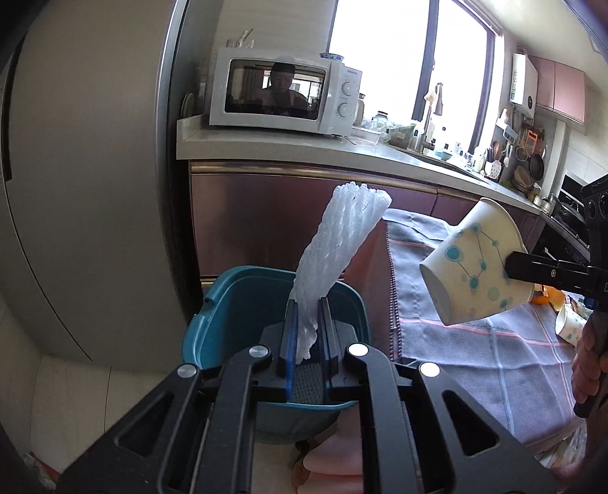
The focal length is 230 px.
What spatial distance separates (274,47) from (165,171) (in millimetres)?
803

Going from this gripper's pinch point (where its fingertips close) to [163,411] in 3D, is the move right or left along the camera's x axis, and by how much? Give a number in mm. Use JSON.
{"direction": "left", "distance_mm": 44}

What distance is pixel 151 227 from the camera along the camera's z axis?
403 mm

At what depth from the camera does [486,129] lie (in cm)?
129.5

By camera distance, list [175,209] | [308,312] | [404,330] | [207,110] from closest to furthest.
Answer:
1. [308,312]
2. [404,330]
3. [175,209]
4. [207,110]

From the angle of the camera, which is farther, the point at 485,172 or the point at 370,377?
the point at 485,172

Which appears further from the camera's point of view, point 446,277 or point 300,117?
point 300,117

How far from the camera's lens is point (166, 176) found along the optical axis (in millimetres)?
404

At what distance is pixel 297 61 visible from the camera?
1.708 ft

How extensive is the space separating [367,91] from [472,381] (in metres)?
1.349

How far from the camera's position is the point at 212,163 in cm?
46.0

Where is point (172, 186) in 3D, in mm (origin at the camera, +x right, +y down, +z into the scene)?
(-297, -132, 449)

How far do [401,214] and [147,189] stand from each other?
0.495 metres

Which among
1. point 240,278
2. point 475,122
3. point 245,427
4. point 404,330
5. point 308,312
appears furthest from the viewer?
point 475,122

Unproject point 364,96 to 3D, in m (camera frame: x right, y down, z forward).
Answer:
(0.264, -0.677, 0.886)

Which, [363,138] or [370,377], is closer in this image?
[370,377]

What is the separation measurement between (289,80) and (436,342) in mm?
704

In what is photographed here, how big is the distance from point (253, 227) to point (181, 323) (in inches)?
13.47

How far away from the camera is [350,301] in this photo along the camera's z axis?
0.323 metres

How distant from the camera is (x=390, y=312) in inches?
8.99

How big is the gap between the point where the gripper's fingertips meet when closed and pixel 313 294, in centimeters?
1.1

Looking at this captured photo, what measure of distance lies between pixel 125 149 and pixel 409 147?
48.29 inches

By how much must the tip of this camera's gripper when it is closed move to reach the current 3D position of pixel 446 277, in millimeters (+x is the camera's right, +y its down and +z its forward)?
(98, -12, 11)

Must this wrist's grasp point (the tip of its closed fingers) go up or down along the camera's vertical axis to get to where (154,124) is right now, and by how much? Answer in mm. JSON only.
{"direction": "up", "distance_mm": 244}

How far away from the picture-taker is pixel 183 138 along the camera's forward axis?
1.331 feet

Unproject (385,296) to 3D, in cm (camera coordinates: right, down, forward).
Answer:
(9.6, 6.2, 26.8)

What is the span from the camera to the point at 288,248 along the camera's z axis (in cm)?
64.0
